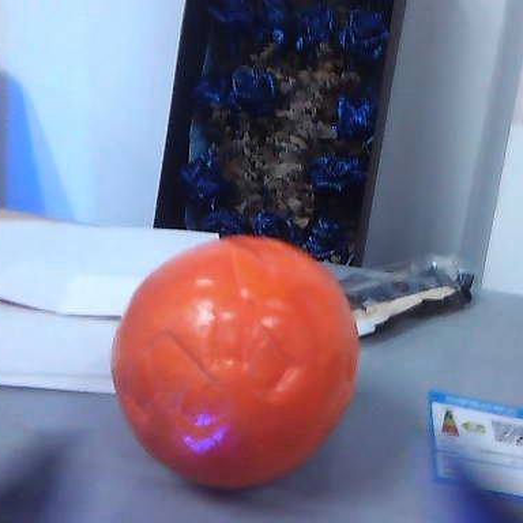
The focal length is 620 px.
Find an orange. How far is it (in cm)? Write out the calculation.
Position in the image: (234, 346)
Edge pixels: (164, 463), (304, 254)
Span in the image = sqrt((304 - 164)^2 + (463 - 254)^2) = 252 px
Actual span ≈ 7.3 cm
Distance from the camera = focal length * actual span / span in the image = 620 * 7.3 / 252 = 18.0 cm
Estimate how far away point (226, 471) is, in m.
0.18
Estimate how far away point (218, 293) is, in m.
0.18
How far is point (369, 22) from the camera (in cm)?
61.4
